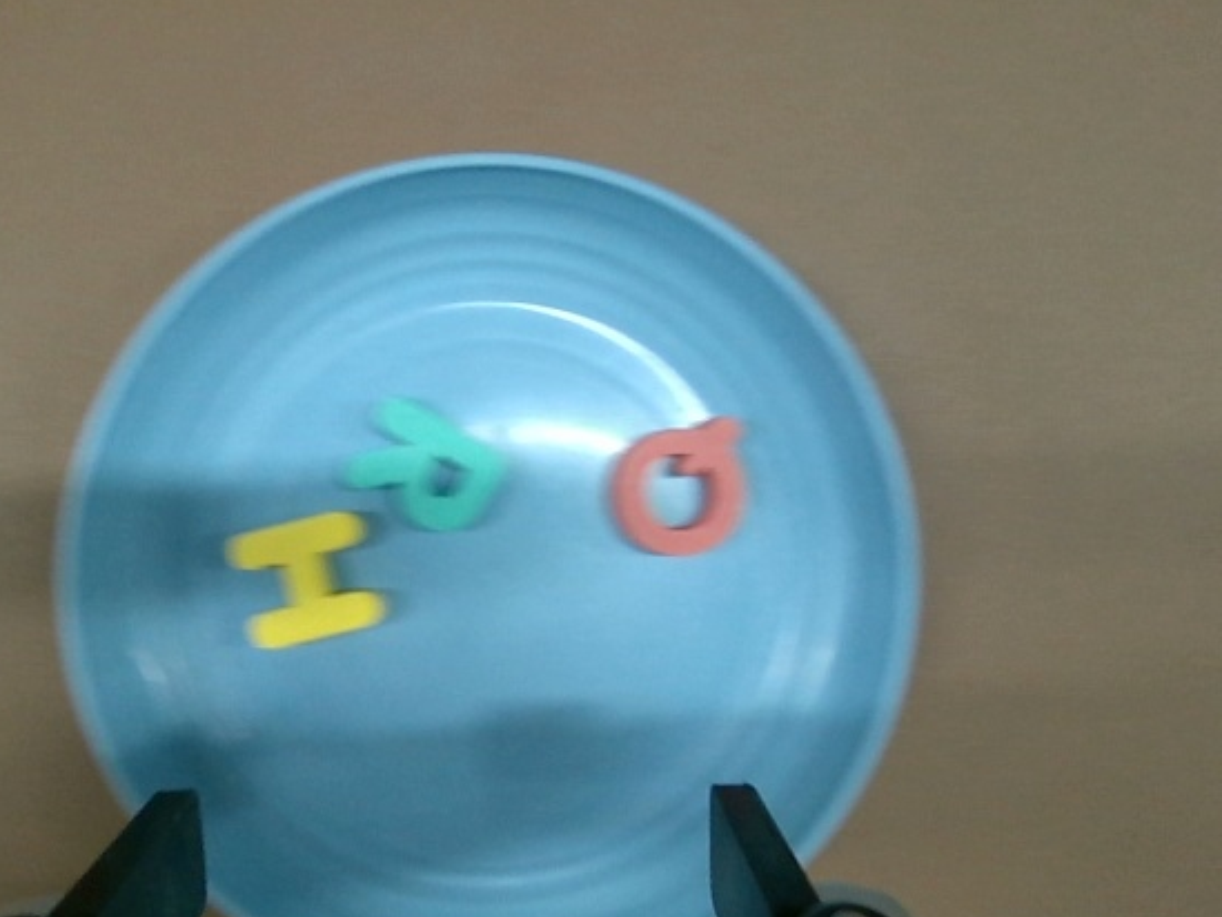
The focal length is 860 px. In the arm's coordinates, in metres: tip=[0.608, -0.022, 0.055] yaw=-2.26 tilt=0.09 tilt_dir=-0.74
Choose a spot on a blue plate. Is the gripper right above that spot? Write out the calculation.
Blue plate: pixel (452, 768)
Spot straight below the gripper: (469, 712)
Error right in the image: about -0.005 m
Error up in the image: about -0.014 m
Image right, in the arm's axes = (cos(yaw), sin(yaw)) = (cos(-2.26), sin(-2.26)) = (-0.636, -0.772)
Image up, in the arm's axes = (-sin(yaw), cos(yaw)) = (0.772, -0.636)
Move = error right * image right + error up * image up = -0.005 * (-0.636, -0.772) + (-0.014) * (0.772, -0.636) = (-0.008, 0.013) m
Goal = tip + move = (0.608, -0.022) + (-0.008, 0.013) = (0.600, -0.009) m
Distance to move = sqrt((-0.008)^2 + 0.013^2) = 0.015 m
Lined up (within 0.02 m)? 0.015 < 0.02, so yes
